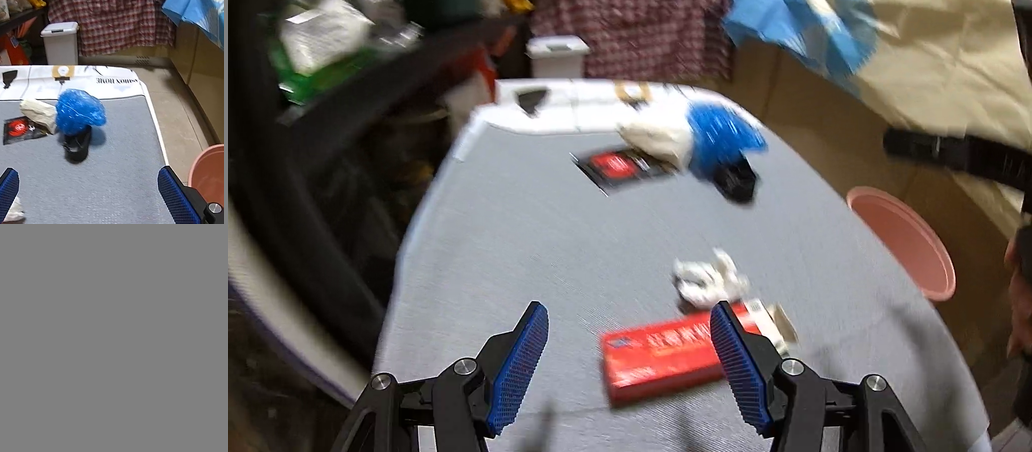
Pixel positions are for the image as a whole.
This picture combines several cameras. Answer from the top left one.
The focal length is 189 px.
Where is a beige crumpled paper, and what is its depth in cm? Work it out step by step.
Pixel: (40, 111)
Edge pixels: (34, 122), (47, 103)
Size in the image = sqrt((47 - 34)**2 + (122 - 103)**2) = 23 px
Actual size ~ 4.4 cm
Depth = focal length * actual size / size in the image = 189 * 4.4 / 23 = 36.2 cm
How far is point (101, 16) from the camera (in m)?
1.033
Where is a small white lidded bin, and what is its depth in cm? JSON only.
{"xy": [60, 42], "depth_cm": 95.7}
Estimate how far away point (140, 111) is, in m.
0.377
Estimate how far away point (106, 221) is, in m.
0.215
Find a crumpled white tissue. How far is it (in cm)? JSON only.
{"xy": [17, 210], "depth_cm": 22.2}
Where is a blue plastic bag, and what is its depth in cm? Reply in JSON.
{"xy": [80, 111], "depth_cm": 30.1}
